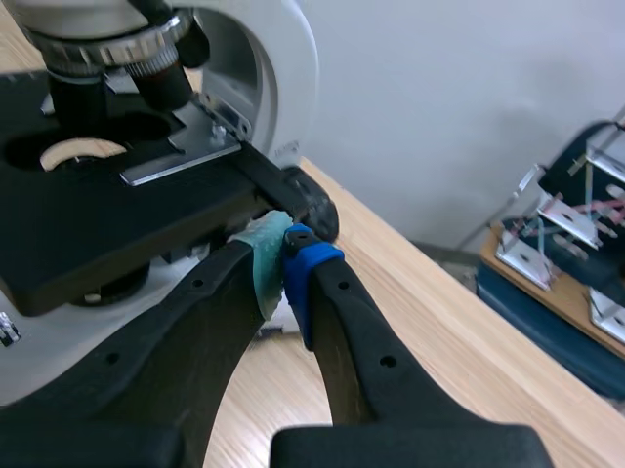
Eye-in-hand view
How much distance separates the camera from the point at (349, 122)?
roughly 114.1 centimetres
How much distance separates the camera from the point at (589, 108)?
roughly 113.4 centimetres
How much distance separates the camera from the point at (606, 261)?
roughly 102.8 centimetres
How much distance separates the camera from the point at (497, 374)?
roughly 41.3 centimetres
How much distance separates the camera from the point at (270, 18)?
roughly 18.2 centimetres
